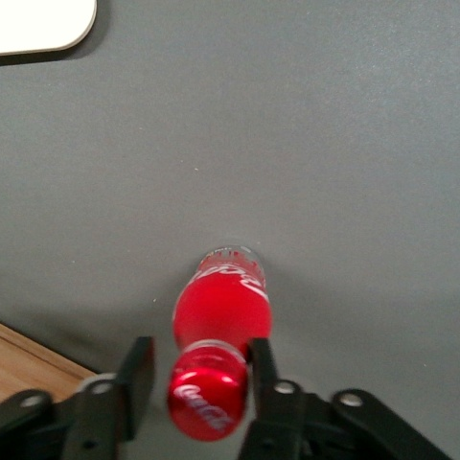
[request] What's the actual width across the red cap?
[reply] ~27mm
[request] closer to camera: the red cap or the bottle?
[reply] The red cap
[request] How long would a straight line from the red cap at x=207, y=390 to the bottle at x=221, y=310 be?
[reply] ~48mm
